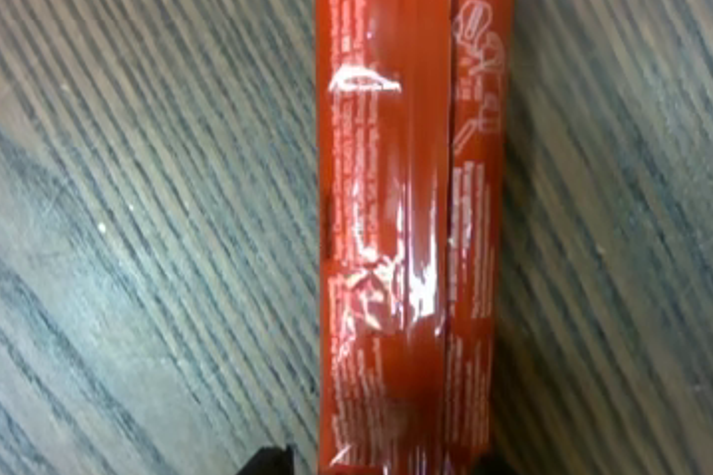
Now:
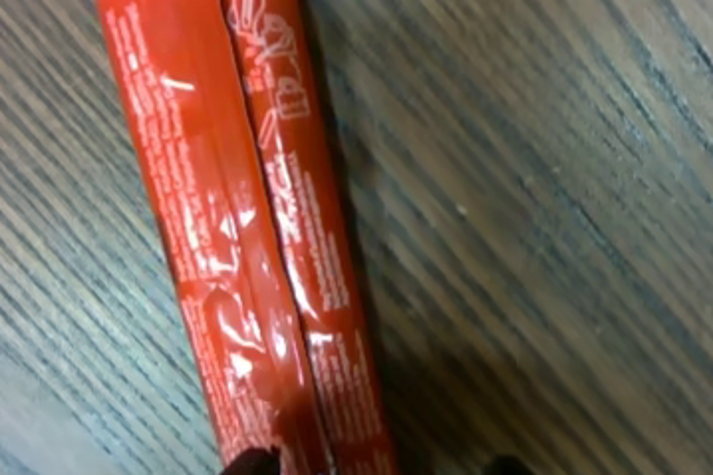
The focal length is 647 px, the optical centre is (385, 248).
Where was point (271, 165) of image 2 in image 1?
[458, 171]
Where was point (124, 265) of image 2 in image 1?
[261, 227]
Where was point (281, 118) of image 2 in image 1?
[478, 130]
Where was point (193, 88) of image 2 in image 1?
[399, 82]
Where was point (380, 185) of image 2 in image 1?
[530, 209]
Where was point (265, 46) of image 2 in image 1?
[481, 60]
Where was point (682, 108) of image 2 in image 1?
out of view
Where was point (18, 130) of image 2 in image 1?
[194, 78]
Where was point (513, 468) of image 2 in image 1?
on the gripper
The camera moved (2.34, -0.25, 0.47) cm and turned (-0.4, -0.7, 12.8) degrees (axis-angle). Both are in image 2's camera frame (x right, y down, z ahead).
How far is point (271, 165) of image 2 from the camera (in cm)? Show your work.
Match in image 1: (458, 171)
Lens distortion: small
Corrected for the turn = (458, 171) rotated by (0.4, 0.7, -12.8) degrees = (447, 151)
Disparity in x = 447 - 271 = 176 px
Pixels from centre = 447 - 385 = 62 px
Depth = (focal length * move right - pixels from centre * move ahead) / disparity = (647 * 2.34 - 62 * 0.47) / 176 = (1513.98 - 29.14) / 176 = 1484.84 / 176 = 8.4 cm
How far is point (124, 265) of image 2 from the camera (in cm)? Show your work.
Match in image 1: (261, 227)
Lens distortion: small
Corrected for the turn = (261, 227) rotated by (0.4, 0.7, -12.8) degrees = (267, 250)
Disparity in x = 267 - 124 = 143 px
Pixels from centre = 267 - 385 = -118 px
Depth = (focal length * move right - pixels from centre * move ahead) / disparity = (647 * 2.34 - (-118) * 0.47) / 143 = (1513.98 - (-55.46)) / 143 = 1569.44 / 143 = 11.0 cm
